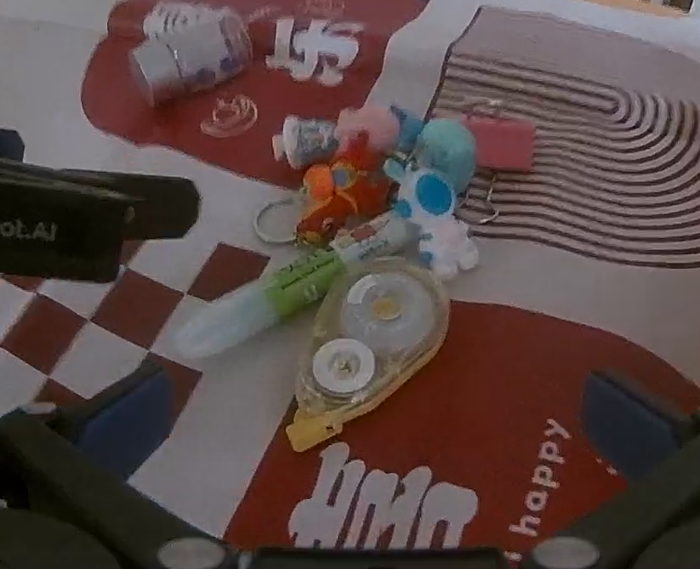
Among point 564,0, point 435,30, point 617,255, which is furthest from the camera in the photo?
point 564,0

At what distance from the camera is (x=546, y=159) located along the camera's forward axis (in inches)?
12.20

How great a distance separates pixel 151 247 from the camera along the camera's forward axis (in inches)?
11.41

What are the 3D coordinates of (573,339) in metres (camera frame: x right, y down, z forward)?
(0.091, 0.024, 0.247)

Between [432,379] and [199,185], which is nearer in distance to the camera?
[432,379]

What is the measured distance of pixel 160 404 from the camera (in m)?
0.121

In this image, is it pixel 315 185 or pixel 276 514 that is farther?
pixel 315 185

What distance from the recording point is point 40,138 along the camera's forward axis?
35.1 cm

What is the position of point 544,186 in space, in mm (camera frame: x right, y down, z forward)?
(95, -47, 298)

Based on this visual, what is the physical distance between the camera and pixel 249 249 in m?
0.290

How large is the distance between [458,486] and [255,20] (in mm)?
311

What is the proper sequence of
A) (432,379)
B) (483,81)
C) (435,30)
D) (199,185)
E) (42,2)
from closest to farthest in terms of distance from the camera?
(432,379) → (199,185) → (483,81) → (435,30) → (42,2)

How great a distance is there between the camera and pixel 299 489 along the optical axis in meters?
0.221

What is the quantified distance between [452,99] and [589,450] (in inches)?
8.33

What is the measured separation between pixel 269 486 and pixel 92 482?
0.160 m

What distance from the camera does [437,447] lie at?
0.225 m

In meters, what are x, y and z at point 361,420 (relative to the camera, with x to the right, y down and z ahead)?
(0.004, 0.052, 0.236)

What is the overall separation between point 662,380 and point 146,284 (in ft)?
0.741

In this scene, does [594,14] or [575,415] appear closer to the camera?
[575,415]

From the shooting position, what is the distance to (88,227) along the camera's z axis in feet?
0.444

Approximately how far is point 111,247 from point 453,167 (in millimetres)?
176

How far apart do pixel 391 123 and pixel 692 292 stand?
6.41 inches

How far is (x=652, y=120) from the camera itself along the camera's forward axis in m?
0.316
